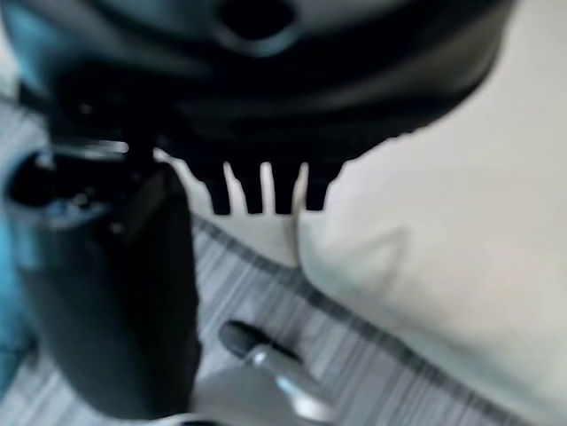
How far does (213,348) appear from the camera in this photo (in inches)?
24.20

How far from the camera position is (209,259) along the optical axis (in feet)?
2.19

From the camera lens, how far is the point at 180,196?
0.266 ft

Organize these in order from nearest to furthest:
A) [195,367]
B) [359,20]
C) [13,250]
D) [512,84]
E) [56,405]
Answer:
[359,20] < [13,250] < [195,367] < [512,84] < [56,405]

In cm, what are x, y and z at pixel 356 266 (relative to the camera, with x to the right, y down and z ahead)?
(6.5, 4.0, 23.5)

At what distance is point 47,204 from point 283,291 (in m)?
0.58

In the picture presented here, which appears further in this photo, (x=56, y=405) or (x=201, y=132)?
(x=56, y=405)

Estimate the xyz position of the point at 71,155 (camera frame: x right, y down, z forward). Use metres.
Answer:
(-0.051, -0.016, 0.065)

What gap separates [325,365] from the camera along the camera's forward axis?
1.911 ft

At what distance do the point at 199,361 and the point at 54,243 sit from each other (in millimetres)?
83

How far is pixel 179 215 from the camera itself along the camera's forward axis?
0.270 ft

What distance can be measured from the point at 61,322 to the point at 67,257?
2.2 centimetres

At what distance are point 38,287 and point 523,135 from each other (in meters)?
0.28

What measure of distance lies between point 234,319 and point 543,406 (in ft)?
1.75

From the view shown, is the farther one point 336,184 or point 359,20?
point 336,184

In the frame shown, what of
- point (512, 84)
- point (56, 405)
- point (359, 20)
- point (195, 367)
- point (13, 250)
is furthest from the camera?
point (56, 405)

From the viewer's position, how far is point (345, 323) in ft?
1.95

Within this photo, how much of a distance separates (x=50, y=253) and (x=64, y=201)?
0.01 m

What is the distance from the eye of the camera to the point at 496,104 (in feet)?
0.68

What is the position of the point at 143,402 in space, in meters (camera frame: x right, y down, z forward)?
(-0.050, 0.065, 0.097)

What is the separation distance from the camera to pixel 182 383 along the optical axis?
4.30 inches

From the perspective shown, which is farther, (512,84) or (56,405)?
(56,405)

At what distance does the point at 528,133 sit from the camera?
0.641ft
